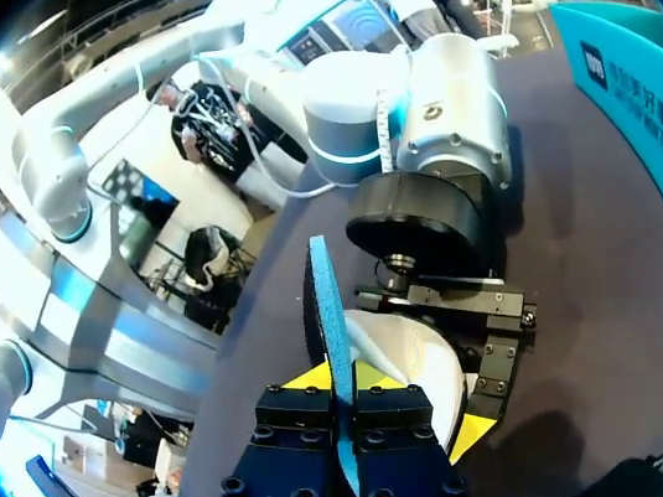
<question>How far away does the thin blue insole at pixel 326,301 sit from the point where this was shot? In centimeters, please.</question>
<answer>9.6 centimeters.</answer>
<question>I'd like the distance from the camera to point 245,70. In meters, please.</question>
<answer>Approximately 0.341 meters.</answer>
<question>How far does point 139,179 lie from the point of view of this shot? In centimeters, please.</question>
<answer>I'd estimate 215.2 centimeters.</answer>
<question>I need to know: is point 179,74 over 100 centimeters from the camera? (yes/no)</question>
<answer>yes</answer>
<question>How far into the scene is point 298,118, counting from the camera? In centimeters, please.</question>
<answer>Roughly 31.4 centimeters.</answer>
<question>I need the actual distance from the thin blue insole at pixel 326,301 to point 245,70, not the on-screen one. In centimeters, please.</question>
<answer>42.4 centimeters</answer>
